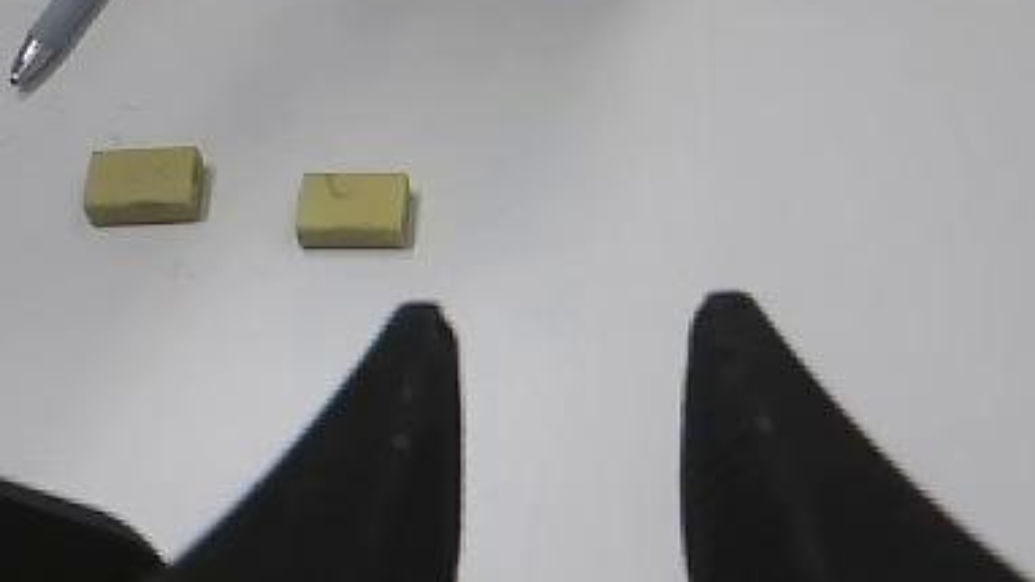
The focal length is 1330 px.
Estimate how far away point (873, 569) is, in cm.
7.7
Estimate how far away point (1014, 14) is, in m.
0.44
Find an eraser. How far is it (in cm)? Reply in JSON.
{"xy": [142, 185], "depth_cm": 38.7}
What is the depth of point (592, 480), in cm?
34.6
